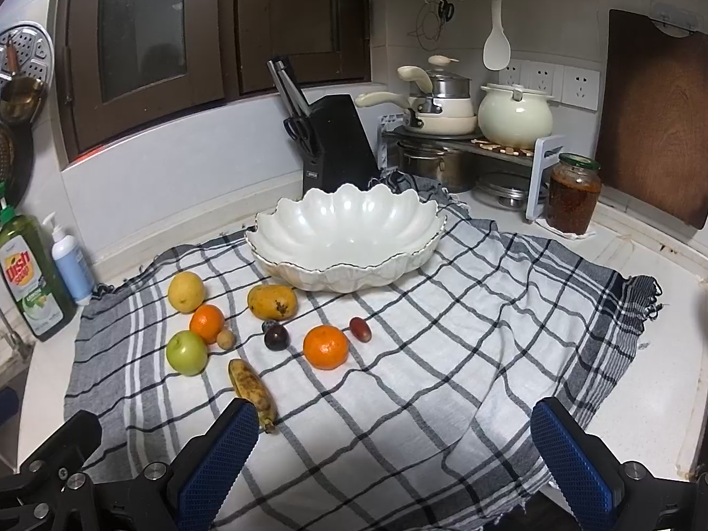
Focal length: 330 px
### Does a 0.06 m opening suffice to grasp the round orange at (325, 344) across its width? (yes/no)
Yes.

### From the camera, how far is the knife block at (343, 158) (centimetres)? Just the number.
62.7

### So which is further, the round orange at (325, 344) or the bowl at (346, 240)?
bowl

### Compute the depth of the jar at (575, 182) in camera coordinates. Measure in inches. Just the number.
19.9

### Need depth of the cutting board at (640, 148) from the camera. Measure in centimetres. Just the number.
45.5

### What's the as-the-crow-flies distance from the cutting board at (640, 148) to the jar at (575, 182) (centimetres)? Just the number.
17.7

